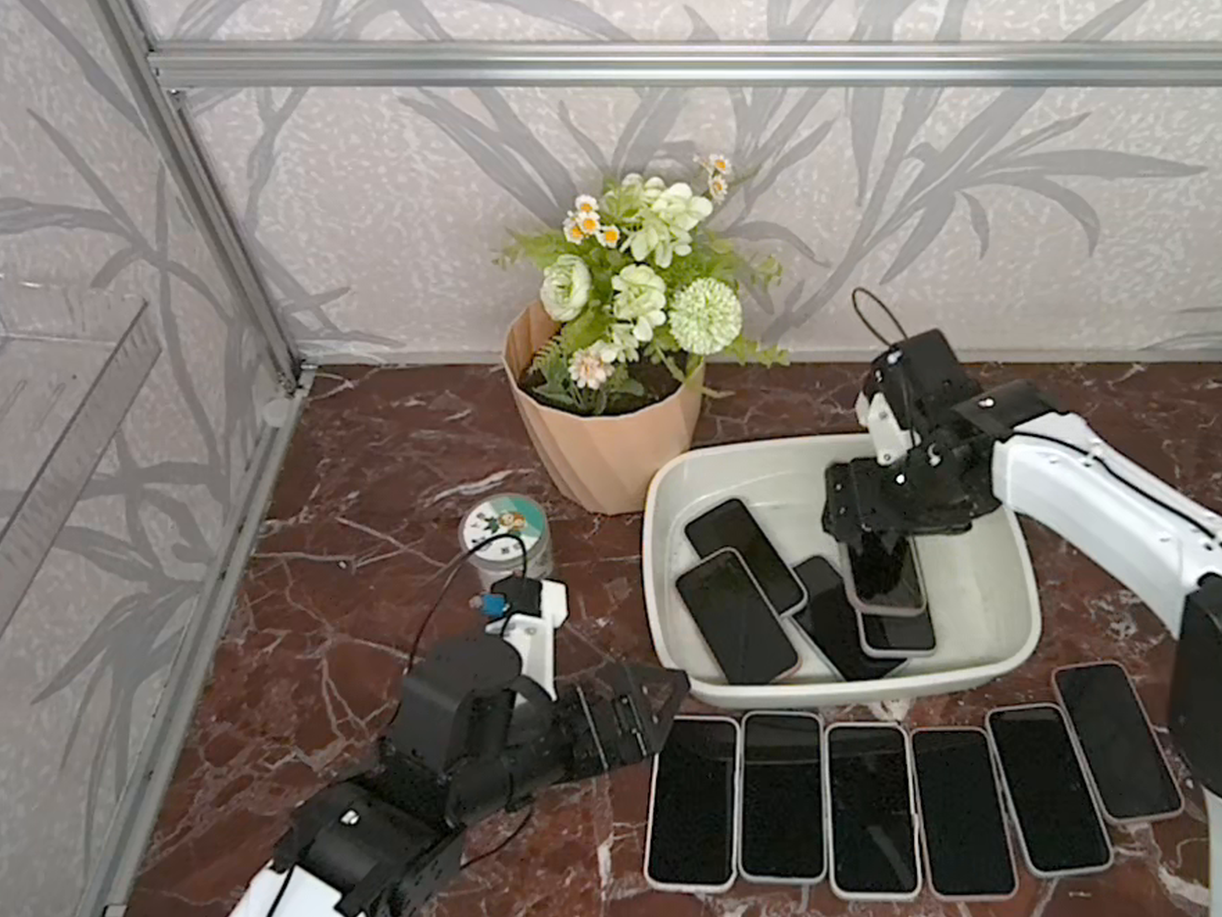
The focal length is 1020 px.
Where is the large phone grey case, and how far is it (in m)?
(1042, 774), 0.896 m
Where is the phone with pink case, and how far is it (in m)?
(695, 769), 0.901 m
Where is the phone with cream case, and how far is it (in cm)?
(871, 787), 88.6 cm
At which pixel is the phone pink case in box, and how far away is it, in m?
(967, 855), 0.854 m
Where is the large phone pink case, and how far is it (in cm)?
(745, 640), 96.6 cm
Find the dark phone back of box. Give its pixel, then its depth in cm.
(730, 526), 107.3 cm
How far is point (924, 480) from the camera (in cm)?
79.1
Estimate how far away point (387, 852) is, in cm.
55.7
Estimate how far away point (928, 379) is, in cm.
76.8
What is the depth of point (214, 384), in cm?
112.5
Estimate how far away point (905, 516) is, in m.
0.84
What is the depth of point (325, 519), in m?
1.09
